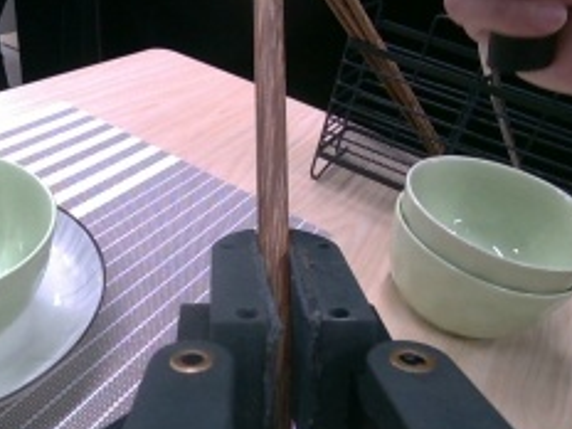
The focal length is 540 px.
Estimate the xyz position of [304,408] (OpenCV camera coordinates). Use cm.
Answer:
(0.3, 2.9, 8.0)

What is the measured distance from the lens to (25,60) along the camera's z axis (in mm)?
1467

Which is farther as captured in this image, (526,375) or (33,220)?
(526,375)

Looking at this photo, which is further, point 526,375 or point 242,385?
point 526,375

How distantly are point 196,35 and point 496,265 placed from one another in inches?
49.74

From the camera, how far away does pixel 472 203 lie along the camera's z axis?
15.89 inches

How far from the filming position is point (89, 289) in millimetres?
287

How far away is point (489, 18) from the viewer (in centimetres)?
21.3

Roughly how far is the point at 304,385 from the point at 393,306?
310 mm

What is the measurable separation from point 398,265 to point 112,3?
139.5 cm

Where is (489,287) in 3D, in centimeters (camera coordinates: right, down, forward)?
(11.2, 4.1, 31.3)

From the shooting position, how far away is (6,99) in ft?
1.606

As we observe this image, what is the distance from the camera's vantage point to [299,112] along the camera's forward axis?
2.018ft

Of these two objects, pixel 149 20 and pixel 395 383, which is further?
pixel 149 20

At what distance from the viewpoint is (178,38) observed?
144.1 cm

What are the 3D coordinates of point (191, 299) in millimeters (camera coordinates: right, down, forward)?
(-61, 54, 334)

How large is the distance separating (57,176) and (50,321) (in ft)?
0.538

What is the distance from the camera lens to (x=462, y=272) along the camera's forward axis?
316mm

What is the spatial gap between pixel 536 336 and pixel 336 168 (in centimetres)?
22.5

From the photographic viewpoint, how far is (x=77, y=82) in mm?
554

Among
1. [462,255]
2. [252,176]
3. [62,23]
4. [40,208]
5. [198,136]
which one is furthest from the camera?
[62,23]

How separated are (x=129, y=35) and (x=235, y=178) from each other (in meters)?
1.210

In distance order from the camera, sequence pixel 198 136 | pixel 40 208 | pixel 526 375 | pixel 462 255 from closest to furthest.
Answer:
pixel 40 208, pixel 462 255, pixel 526 375, pixel 198 136
